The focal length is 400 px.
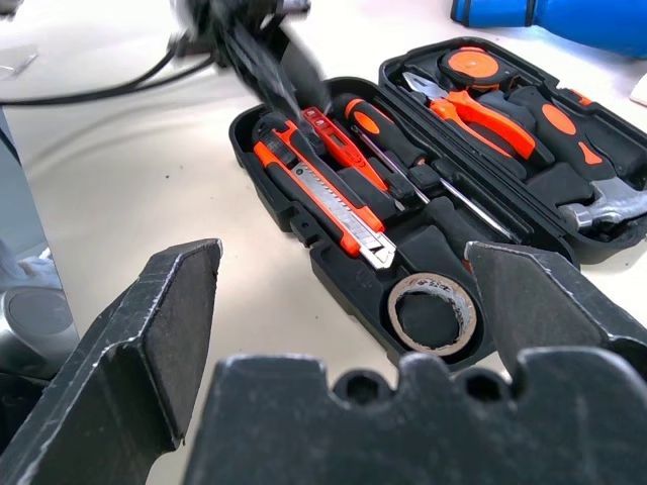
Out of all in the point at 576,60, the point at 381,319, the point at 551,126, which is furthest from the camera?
the point at 576,60

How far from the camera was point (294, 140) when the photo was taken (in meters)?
0.288

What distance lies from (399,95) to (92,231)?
0.813ft

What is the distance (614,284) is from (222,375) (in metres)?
0.258

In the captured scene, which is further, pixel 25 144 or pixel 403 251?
pixel 25 144

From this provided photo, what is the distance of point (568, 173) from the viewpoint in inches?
10.65

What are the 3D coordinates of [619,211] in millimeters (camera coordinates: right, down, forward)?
(193, -19, 255)

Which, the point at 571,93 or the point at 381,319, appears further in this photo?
the point at 571,93

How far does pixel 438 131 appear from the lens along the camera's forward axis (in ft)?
0.954

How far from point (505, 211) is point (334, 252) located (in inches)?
4.48

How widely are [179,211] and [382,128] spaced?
0.518 feet

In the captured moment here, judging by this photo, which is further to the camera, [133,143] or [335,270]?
[133,143]

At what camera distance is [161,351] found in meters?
0.063

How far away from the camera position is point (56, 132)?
12.95 inches

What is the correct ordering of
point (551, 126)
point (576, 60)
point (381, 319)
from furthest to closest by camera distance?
point (576, 60)
point (551, 126)
point (381, 319)

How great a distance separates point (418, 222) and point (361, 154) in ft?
0.211

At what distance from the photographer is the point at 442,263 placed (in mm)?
231

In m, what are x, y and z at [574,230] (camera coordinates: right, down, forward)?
(0.157, -0.007, 0.244)

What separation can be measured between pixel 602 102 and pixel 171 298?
39.8cm

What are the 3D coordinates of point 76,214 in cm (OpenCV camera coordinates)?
(-16.9, -1.9, 27.8)

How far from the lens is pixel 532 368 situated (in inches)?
2.09

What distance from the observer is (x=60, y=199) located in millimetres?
286

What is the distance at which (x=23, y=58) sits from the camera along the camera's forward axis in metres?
0.390
